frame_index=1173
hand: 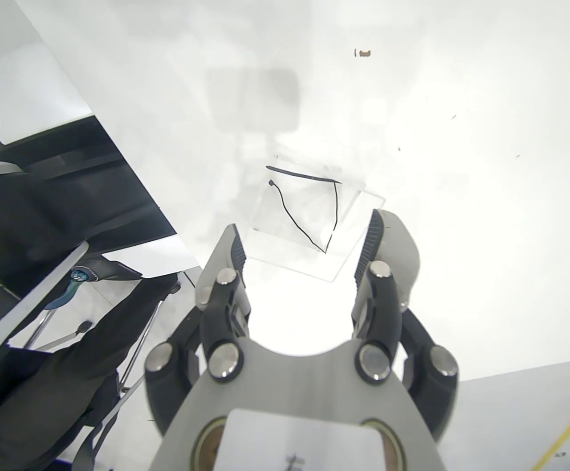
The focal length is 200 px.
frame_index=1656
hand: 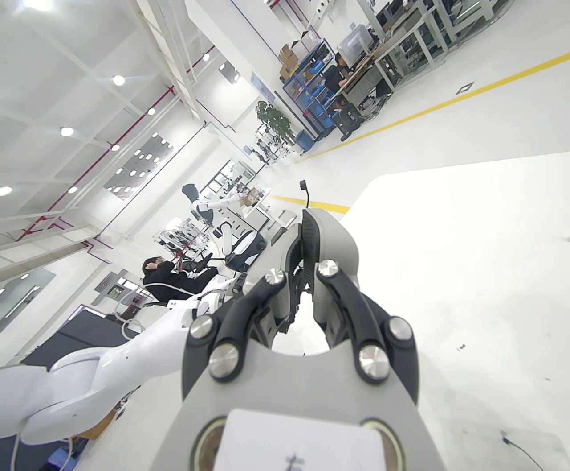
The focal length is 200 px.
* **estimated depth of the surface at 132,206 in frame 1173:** 0.518 m.
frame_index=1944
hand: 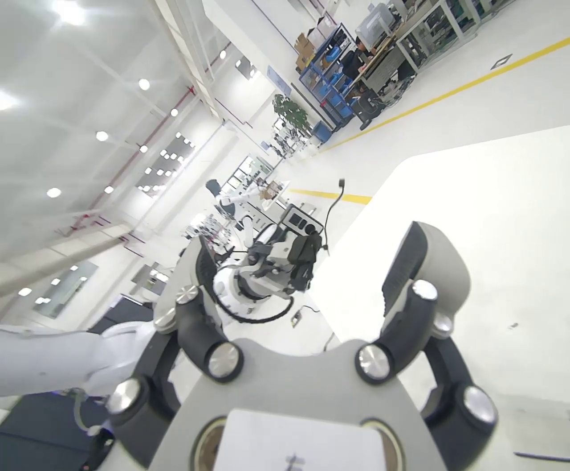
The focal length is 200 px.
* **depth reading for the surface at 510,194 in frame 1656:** 0.363 m.
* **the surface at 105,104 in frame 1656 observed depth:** 4.584 m.
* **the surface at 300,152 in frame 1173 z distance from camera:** 0.175 m.
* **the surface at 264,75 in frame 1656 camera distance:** 4.158 m.
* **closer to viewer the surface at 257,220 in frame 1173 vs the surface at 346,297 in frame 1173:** The surface at 257,220 in frame 1173.
